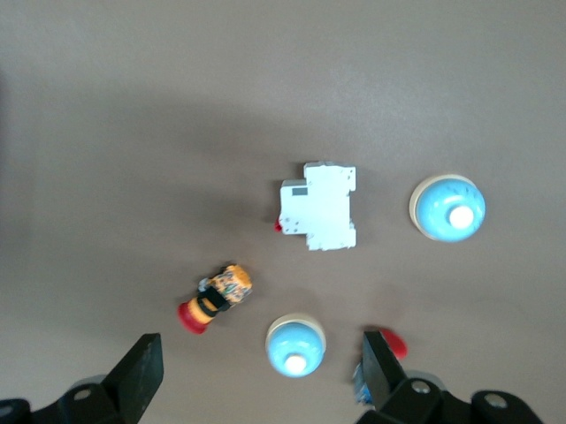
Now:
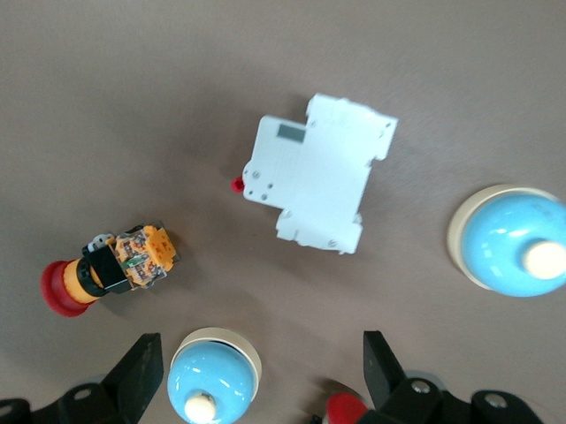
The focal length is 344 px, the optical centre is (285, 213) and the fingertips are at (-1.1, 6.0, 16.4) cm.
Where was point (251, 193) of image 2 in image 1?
[287, 230]
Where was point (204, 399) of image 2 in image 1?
[296, 357]
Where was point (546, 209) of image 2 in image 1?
[454, 188]
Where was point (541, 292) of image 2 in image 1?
[466, 235]
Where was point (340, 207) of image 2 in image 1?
[340, 222]
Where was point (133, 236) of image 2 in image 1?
[225, 275]
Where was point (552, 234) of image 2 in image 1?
[461, 201]
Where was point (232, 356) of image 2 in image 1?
[303, 328]
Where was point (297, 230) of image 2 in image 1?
[320, 242]
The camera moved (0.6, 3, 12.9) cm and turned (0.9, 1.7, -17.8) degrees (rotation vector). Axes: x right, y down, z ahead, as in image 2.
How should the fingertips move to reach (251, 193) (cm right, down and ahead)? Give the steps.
Same point in image 1: (287, 230)
Lens distortion: small
With the camera's turn undone = (287, 230) rotated by (-0.9, -1.7, 17.8) degrees = (271, 234)
Parallax in y = 234 - 193 = 41 px
Pixels from centre = 234 - 213 = 21 px
Depth = (focal length · move down - pixels from centre · move ahead) / parallax = (344 · 3 - 21 · 12.9) / 41 = (1032 - 270.9) / 41 = 761.1 / 41 = 18.6 cm
Right of the camera = (x - centre x) · depth / focal length = (251 - 285) · 18.6 / 344 = -1.8 cm
Down from the camera = (y - centre y) · depth / focal length = (193 - 213) · 18.6 / 344 = -1.1 cm
From the fingertips = (right, down, depth) - fingertips = (-1.8, -1.1, 18.6) - (-1.1, 6.0, 16.4) = (-0.7, -7.1, 2.2) cm
Between the fingers? no
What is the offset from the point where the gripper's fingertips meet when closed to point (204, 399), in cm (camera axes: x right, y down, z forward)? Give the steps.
Same point in image 1: (296, 357)
Lens distortion: small
With the camera's turn undone = (296, 357) rotated by (-0.9, -1.7, 17.8) degrees = (240, 358)
Parallax in y = 358 - 399 = -41 px
Pixels from centre = 358 - 213 = 145 px
Depth = (focal length · move down - pixels from centre · move ahead) / parallax = (344 · 3 - 145 · 12.9) / (-41) = (1032 - 1870.5) / (-41) = -838.5 / (-41) = 20.5 cm
Right of the camera ≈ -4.8 cm
Down from the camera ≈ 11.3 cm
From the fingertips = (right, down, depth) - fingertips = (-4.8, 11.3, 20.5) - (-1.1, 6.0, 16.4) = (-3.7, 5.3, 4.1) cm
Between the fingers? no
